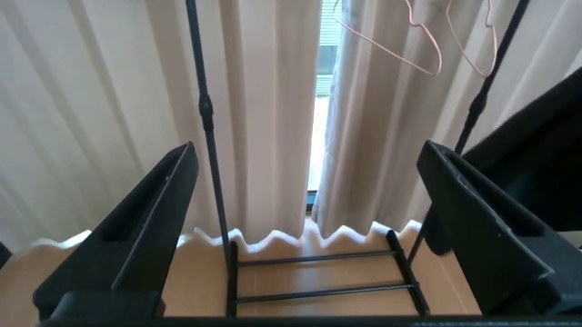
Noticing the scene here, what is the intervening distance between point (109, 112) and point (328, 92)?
0.727 meters

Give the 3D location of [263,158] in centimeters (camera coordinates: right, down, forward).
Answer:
(-9.1, -1.9, 111.1)

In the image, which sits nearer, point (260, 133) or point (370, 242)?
point (260, 133)

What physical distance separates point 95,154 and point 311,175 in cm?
84.4

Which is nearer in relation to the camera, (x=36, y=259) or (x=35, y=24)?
(x=35, y=24)

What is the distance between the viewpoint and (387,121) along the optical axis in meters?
1.017

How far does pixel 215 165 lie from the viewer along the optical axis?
83.7 cm

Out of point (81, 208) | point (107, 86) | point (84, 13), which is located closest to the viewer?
point (84, 13)

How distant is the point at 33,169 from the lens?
112.2 cm

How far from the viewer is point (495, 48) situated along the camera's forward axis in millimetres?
929

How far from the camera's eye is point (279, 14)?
0.818 m

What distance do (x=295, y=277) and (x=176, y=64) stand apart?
94.5 cm

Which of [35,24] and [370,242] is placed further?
[370,242]

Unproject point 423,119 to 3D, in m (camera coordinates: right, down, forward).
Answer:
(0.486, -0.159, 1.066)

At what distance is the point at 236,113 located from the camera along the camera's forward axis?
3.180 ft

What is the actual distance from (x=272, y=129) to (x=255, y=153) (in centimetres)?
10.9

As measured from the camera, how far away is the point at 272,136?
107.4cm

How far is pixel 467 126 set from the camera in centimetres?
84.2

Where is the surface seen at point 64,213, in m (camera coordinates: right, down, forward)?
(-0.965, 0.218, 1.278)

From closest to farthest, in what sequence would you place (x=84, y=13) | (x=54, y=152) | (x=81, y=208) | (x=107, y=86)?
(x=84, y=13), (x=107, y=86), (x=54, y=152), (x=81, y=208)

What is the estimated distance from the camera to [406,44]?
0.857 meters

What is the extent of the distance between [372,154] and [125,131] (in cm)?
88.1

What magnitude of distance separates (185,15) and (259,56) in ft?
0.731
